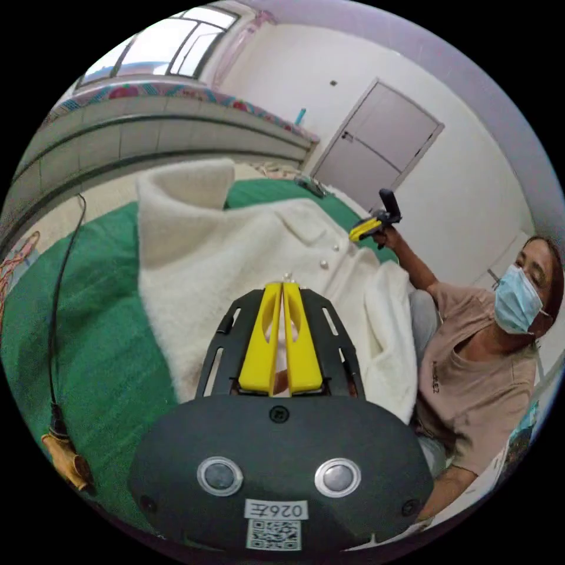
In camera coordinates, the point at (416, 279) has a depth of 0.48m.
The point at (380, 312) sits 0.29m from the camera.
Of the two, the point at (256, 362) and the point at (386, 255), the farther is the point at (386, 255).
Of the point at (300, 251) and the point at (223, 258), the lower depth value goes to the point at (223, 258).
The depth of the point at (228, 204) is 0.33m.
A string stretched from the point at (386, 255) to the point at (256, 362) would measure 0.82m.
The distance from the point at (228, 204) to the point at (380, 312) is 0.39m.
